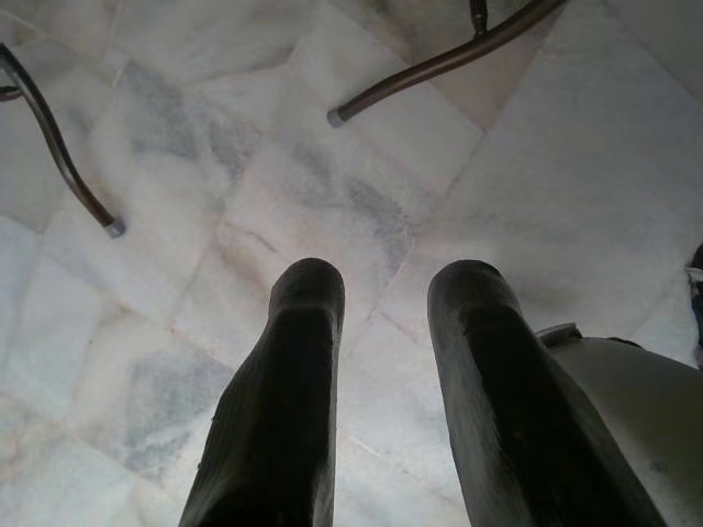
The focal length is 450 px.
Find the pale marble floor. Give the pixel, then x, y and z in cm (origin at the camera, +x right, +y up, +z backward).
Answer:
(197, 199), at (-24.6, 10.1, -70.5)

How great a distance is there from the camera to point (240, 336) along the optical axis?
0.70 metres

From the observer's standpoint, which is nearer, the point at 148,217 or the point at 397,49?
the point at 397,49

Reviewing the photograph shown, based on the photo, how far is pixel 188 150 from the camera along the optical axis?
70.4 centimetres

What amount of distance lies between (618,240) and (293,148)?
1.569 feet

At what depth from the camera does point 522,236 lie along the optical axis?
62.7cm

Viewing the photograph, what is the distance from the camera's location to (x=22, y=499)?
788 millimetres

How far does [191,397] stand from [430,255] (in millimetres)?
443

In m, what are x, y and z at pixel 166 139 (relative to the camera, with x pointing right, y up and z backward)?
(-0.297, 0.196, -0.709)

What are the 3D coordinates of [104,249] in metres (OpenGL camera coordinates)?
(-0.410, 0.022, -0.738)

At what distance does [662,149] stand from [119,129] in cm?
80.6

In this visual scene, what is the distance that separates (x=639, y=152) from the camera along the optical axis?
600 millimetres

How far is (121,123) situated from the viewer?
72.2 centimetres

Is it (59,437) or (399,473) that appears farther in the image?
(59,437)

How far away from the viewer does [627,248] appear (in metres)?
0.61

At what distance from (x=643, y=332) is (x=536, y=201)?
231 mm

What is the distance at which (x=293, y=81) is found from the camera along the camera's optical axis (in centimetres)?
66.8

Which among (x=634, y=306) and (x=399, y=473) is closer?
(x=634, y=306)
